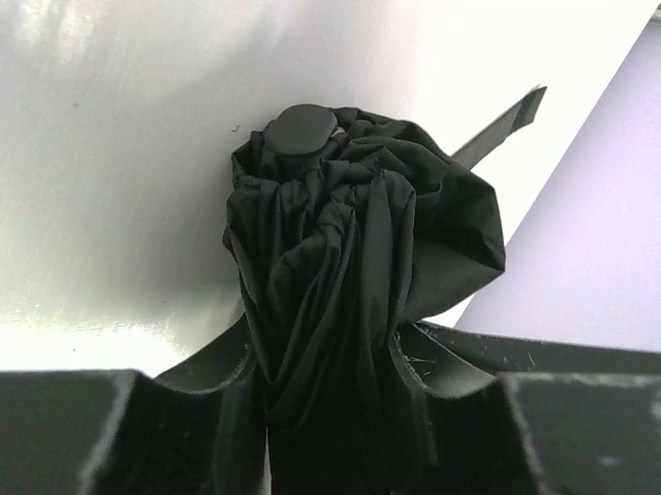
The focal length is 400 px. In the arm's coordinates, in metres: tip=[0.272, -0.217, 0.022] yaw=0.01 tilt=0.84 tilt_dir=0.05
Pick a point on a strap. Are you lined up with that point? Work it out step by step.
Strap: pixel (520, 116)
Where the gripper would land if lowered straight down: (287, 266)
Offset right in the picture ≈ 0.242 m
Offset up in the picture ≈ -0.042 m, after correcting for the viewing angle (in raw pixels, the point is above the landing spot)
Picture right, in the arm's axes = (cos(yaw), sin(yaw)) = (cos(0.01), sin(0.01)) = (1.000, 0.010)
Picture up, in the arm's axes = (-sin(yaw), cos(yaw)) = (-0.010, 1.000)
Move = offset right * picture right + offset up * picture up = 0.242 * (1.000, 0.010) + (-0.042) * (-0.010, 1.000) = (0.242, -0.040) m
New position = tip + move = (0.272, -0.217) + (0.242, -0.040) = (0.514, -0.257) m
Length of the move = sqrt(0.242^2 + (-0.040)^2) = 0.245 m
Lined up (within 0.02 m)? 0.245 >= 0.02, so no
